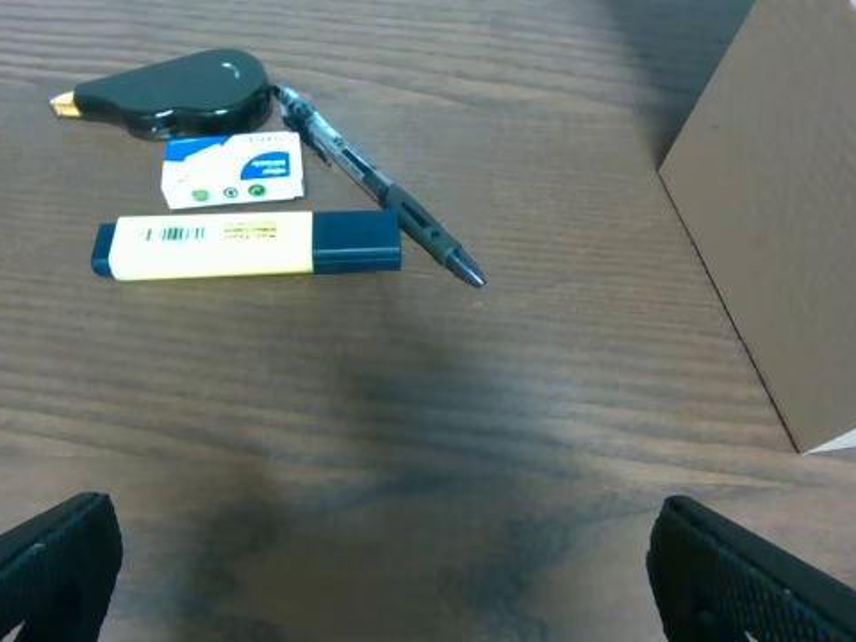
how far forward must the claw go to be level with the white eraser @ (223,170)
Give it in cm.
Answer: 16.5 cm
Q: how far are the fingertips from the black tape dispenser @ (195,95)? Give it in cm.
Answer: 22.2 cm
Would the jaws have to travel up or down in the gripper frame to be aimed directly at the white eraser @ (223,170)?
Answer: up
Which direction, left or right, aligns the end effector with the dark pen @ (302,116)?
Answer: left
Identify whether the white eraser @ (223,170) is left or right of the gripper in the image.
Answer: left
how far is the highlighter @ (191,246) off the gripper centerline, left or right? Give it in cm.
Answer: 7.0 cm to the left
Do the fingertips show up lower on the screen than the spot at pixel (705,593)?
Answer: no
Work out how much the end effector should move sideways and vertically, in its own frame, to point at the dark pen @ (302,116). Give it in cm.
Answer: 3.5 cm to the left, 4.1 cm up
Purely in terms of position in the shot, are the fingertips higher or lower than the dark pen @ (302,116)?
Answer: lower
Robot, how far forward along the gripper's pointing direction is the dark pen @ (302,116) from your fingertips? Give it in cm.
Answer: 20.4 cm
